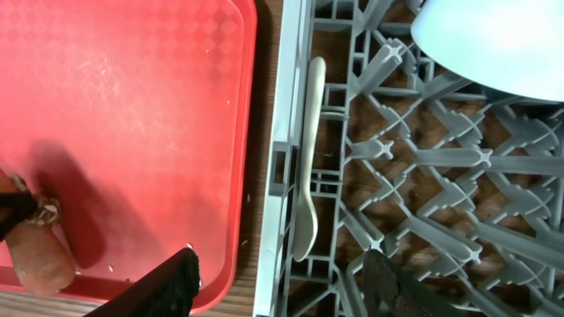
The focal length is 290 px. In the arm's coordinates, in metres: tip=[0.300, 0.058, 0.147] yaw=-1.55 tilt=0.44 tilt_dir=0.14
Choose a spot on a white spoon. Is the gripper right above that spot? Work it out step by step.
White spoon: at (306, 216)
Spot straight below the gripper: (285, 224)
Offset right in the picture ~ 0.013 m
Offset up in the picture ~ -0.009 m (measured in the arm's xy plane; from this camera angle, the point appears above the landing spot)
Picture right, in the arm's axes = (cos(yaw), sin(yaw)) = (cos(-1.55), sin(-1.55)) = (0.021, -1.000)
Picture up, in the arm's axes = (-sin(yaw), cos(yaw)) = (1.000, 0.021)
Move = offset right * picture right + offset up * picture up = 0.013 * (0.021, -1.000) + (-0.009) * (1.000, 0.021) = (-0.009, -0.013) m
New position = tip + move = (0.300, 0.058) + (-0.009, -0.013) = (0.291, 0.045) m
Distance to move = sqrt((-0.009)**2 + (-0.013)**2) = 0.016 m
Lined up (within 0.02 m)? 0.016 < 0.02, so yes
